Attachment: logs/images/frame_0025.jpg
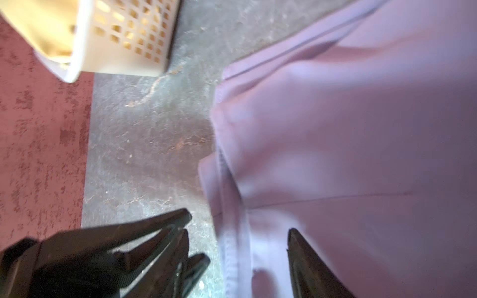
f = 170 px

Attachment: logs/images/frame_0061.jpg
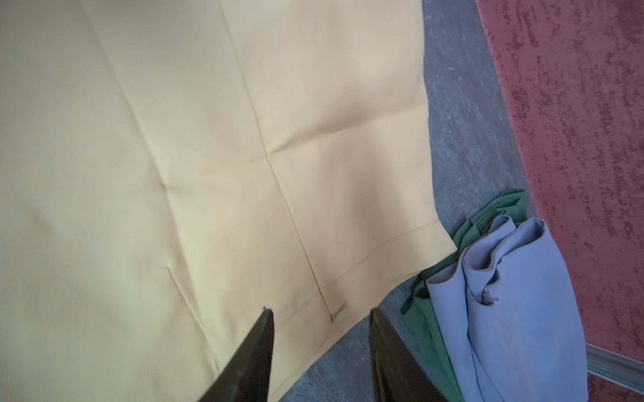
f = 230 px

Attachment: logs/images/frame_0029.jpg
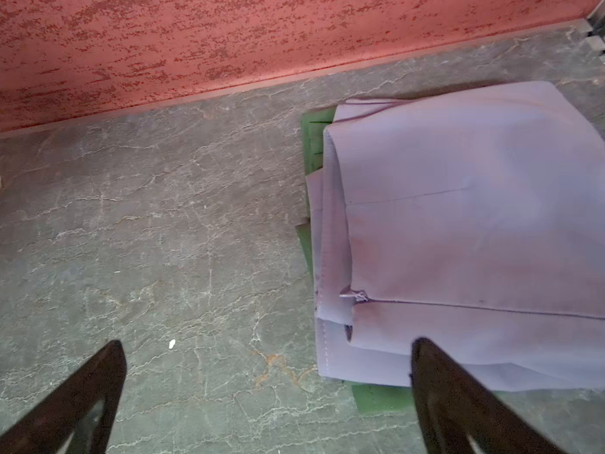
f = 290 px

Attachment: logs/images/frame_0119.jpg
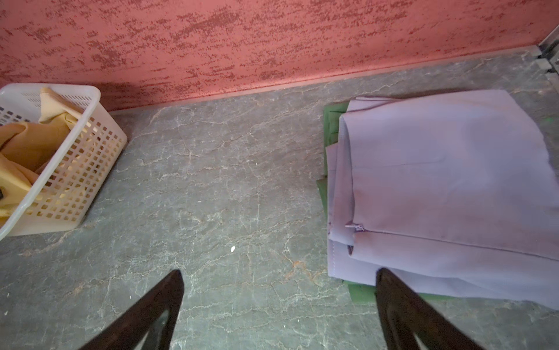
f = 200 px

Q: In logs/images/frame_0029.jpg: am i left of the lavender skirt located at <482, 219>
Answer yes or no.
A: Yes.
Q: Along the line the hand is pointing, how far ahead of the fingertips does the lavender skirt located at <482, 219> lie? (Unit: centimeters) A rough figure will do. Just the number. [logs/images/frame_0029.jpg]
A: 12
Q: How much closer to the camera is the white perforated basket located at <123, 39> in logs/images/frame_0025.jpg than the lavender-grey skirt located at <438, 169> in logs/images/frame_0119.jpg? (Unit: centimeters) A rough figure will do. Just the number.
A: 3
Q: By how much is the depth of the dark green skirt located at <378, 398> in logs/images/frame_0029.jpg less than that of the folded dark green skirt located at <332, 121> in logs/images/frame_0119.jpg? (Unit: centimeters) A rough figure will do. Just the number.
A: 9
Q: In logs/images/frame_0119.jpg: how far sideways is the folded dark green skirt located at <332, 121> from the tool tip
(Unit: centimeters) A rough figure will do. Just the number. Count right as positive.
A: +8
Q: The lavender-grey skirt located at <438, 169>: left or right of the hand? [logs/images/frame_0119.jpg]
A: right
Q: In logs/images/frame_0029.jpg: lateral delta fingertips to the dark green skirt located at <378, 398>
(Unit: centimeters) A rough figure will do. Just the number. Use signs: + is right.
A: +8
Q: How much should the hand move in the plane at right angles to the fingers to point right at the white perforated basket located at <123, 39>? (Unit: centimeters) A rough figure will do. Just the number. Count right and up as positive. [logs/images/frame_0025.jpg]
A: -12, +10
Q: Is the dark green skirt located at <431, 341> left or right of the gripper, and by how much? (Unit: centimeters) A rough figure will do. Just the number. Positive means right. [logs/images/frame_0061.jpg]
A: +12
